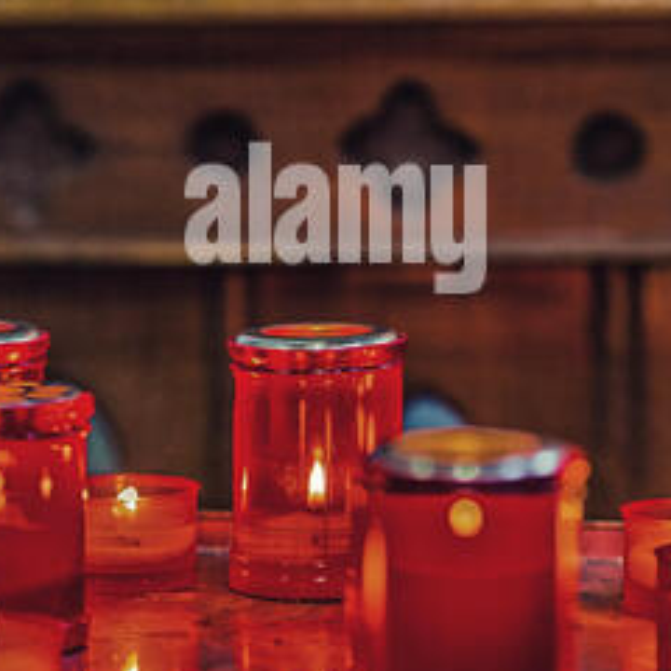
Of the blurred candle in background at (306, 448) and the metal candle lid at (471, 459), the bigger one in real life is the blurred candle in background.
Comparing the metal candle lid at (471, 459) and the blurred candle in background at (306, 448), the more distant object is the blurred candle in background.
